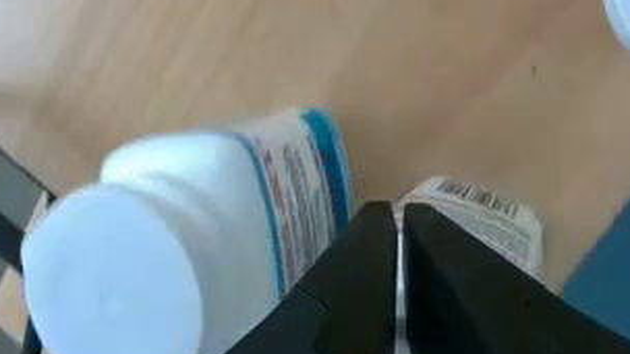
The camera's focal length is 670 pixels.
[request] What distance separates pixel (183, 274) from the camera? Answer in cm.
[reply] 11.4 cm.
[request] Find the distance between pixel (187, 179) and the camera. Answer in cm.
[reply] 12.6 cm.
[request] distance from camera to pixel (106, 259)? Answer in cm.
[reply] 11.9 cm.
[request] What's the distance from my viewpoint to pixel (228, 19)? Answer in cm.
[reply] 19.1 cm.
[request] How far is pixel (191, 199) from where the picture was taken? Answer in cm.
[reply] 12.0 cm.
